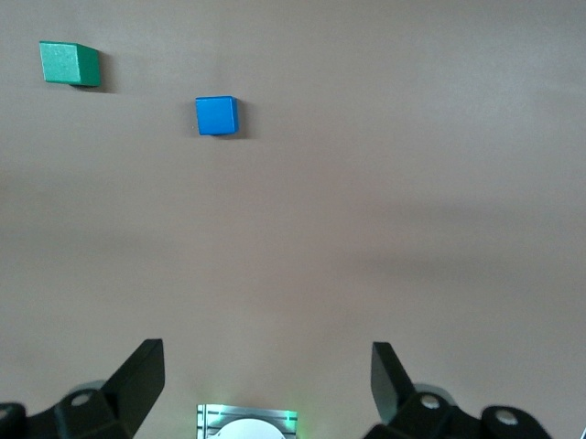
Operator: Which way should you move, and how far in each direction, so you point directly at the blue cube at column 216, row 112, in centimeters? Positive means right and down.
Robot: (-9.3, -17.0)
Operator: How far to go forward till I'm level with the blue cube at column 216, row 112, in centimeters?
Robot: 34.1
